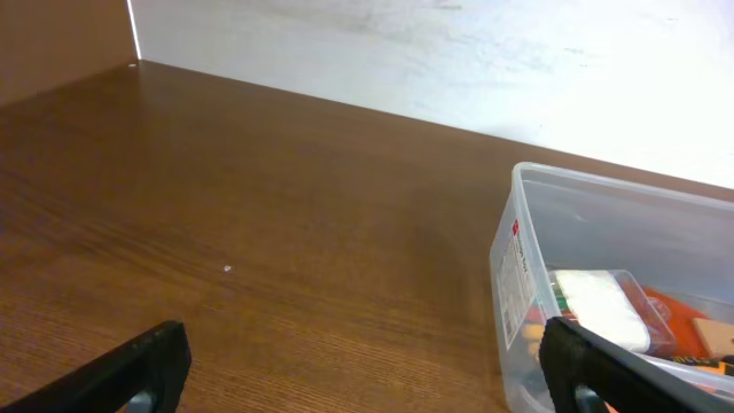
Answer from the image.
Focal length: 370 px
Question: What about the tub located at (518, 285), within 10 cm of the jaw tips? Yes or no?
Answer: no

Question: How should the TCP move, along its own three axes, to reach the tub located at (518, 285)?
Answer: right by 9.4 cm, then down by 7.3 cm, then forward by 11.6 cm

